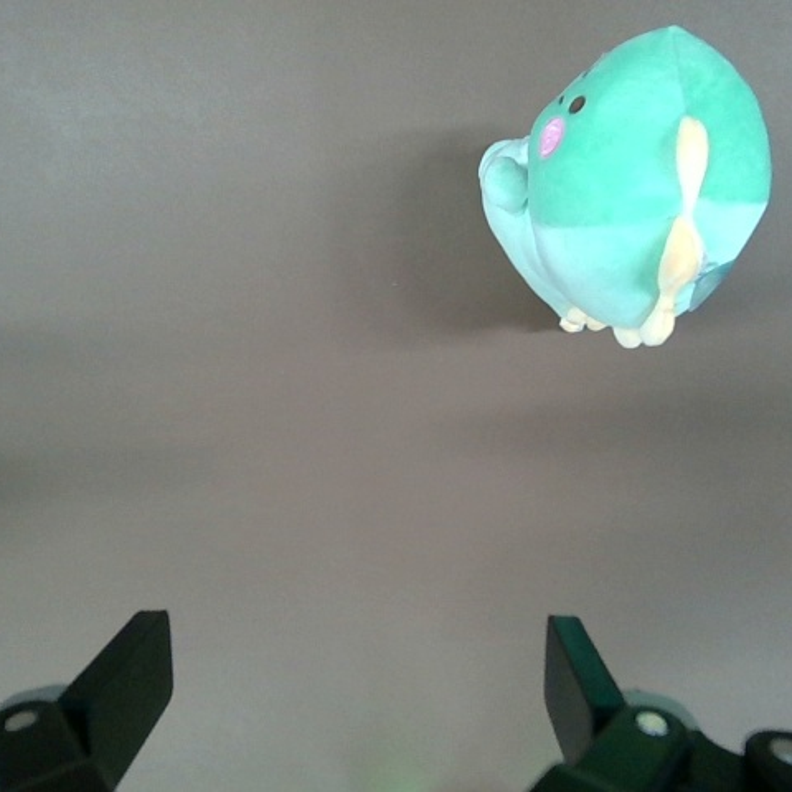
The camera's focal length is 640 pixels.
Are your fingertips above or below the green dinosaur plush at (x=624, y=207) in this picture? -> below
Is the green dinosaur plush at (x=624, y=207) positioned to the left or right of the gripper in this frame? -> right
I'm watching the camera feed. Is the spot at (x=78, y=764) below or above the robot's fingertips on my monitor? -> below
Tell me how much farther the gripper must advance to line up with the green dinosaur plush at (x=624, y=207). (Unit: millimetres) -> ~112 mm
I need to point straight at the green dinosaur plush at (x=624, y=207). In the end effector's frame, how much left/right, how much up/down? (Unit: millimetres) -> right 101 mm and up 126 mm
